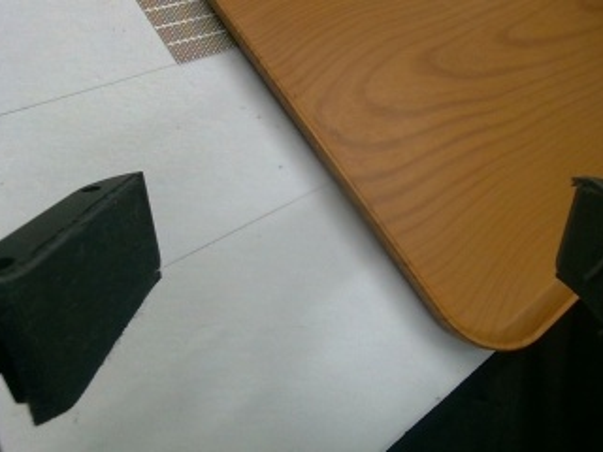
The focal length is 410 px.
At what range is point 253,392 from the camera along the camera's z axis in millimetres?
153

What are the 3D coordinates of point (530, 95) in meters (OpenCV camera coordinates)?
(0.143, -0.082, 0.245)

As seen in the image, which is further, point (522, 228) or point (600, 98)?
point (600, 98)

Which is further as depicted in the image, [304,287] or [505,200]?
[505,200]

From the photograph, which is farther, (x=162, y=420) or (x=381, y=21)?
(x=381, y=21)

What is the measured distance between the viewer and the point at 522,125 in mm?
234

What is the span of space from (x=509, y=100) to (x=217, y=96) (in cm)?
17.2

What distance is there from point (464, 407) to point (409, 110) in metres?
0.150

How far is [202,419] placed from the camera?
14.7 centimetres

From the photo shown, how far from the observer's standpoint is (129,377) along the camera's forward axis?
0.148 metres

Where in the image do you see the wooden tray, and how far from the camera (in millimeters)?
(496, 142), 224 millimeters

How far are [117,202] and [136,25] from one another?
0.173 metres

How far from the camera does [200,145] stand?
192 mm

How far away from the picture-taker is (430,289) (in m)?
0.181

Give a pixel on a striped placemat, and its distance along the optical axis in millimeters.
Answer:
(187, 23), 219 millimeters

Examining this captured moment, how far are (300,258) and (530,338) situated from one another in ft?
0.348

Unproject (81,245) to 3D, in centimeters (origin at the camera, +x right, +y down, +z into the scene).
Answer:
(-3.5, 0.3, 6.8)

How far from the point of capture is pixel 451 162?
0.212m

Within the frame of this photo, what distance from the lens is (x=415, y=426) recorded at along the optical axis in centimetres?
15.8
